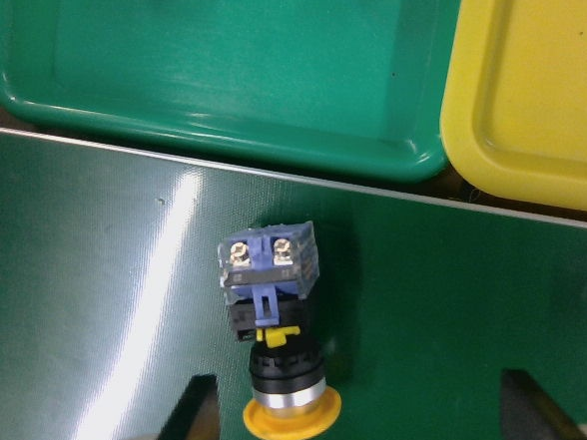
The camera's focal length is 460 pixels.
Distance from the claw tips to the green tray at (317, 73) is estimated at 0.162 m.
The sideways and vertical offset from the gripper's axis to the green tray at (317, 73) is 0.014 m left and 0.124 m up.
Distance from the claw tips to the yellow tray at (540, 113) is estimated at 0.169 m.
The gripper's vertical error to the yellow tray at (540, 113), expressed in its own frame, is 0.101 m up.
